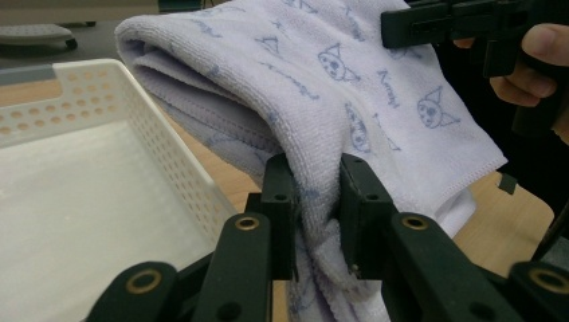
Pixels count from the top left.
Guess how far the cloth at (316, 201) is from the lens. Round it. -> 0.09 m
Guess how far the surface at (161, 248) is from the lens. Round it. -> 0.27 m
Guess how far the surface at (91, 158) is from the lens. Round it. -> 0.33 m
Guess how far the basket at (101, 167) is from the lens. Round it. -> 0.32 m
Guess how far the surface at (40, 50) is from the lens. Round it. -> 1.46 m
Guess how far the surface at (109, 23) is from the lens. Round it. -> 1.82 m
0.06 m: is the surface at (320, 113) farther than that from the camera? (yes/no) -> yes
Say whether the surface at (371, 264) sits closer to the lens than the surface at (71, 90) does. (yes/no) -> yes
